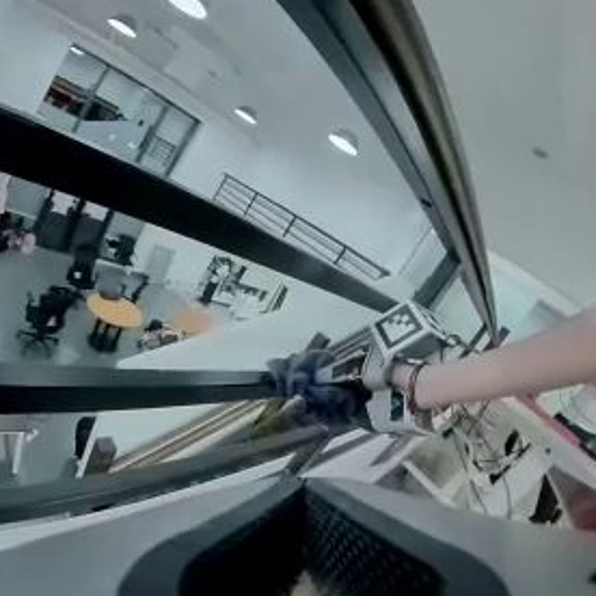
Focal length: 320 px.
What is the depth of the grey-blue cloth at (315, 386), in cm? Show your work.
True size ≈ 13.7 cm
Edge pixels: (291, 357), (346, 423)
Size in pixels = √((346 − 291)² + (423 − 357)²) = 86 px
Depth = focal length × true size / size in pixels = 320 × 13.7 / 86 = 51.0 cm
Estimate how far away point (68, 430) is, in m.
3.613
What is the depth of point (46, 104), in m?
5.149
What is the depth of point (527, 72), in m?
2.239
